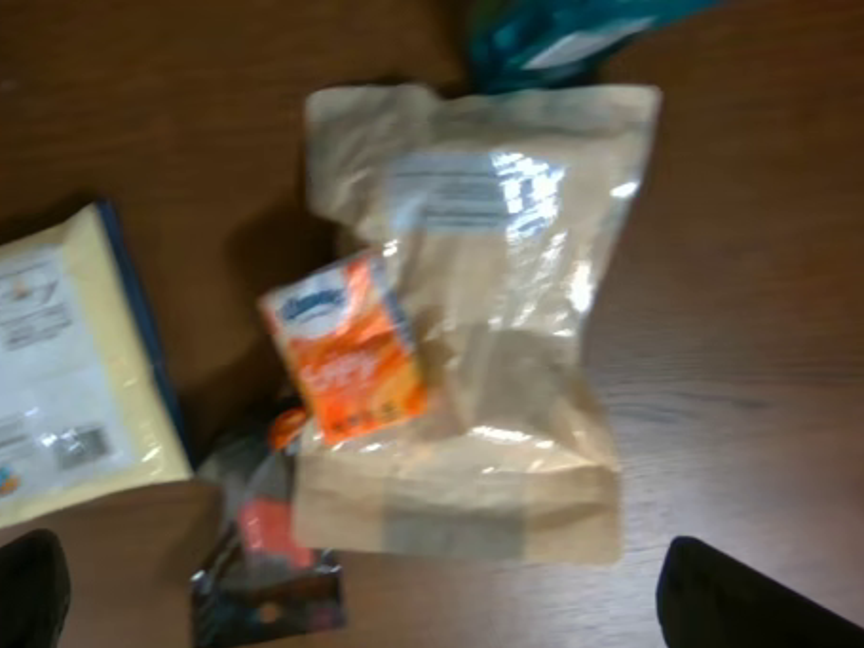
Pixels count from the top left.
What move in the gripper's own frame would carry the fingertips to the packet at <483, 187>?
right by 2.0 in, then up by 0.9 in, then forward by 7.5 in
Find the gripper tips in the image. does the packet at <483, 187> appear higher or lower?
higher
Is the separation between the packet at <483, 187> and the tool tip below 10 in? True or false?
true
